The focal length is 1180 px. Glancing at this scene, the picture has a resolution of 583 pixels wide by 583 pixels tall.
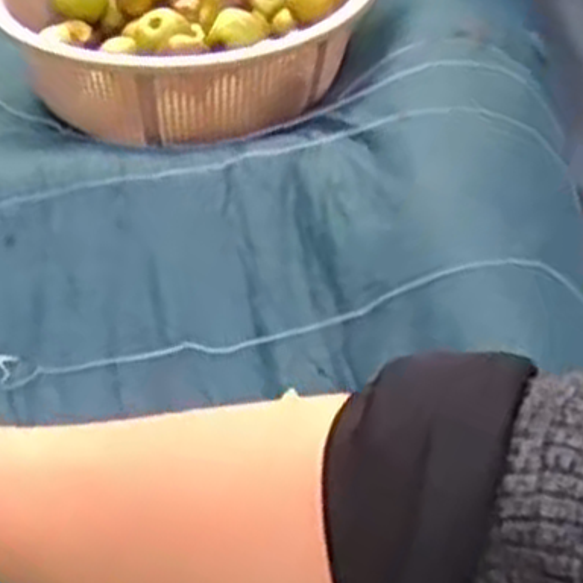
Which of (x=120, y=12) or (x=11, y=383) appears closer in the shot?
(x=11, y=383)

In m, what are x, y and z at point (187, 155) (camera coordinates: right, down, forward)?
(-0.056, -0.074, 0.639)

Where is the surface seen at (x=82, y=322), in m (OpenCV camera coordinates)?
(-0.104, 0.016, 0.588)

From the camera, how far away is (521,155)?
0.617 m

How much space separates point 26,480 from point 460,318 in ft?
0.731

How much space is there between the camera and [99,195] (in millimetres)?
613

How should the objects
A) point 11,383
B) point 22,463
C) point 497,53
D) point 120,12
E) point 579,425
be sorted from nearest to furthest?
point 579,425
point 22,463
point 11,383
point 497,53
point 120,12

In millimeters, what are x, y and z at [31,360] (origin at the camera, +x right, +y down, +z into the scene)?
(-129, 34, 581)

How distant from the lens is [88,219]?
608 millimetres

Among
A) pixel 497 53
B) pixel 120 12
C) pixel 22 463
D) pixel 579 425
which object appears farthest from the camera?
pixel 120 12

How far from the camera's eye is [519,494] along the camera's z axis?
0.988 ft

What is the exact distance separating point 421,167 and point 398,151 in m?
0.019

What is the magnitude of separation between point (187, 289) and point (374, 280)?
0.097m

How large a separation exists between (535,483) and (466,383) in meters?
0.042

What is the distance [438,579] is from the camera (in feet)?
1.028

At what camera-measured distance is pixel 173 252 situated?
59.9 centimetres

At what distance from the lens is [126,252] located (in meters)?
0.599

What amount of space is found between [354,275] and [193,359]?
3.34 inches

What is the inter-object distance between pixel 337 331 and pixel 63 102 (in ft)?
1.037

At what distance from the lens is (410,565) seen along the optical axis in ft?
1.037

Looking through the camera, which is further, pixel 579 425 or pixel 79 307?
pixel 79 307

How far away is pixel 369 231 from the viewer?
567mm

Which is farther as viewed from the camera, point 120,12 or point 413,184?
point 120,12
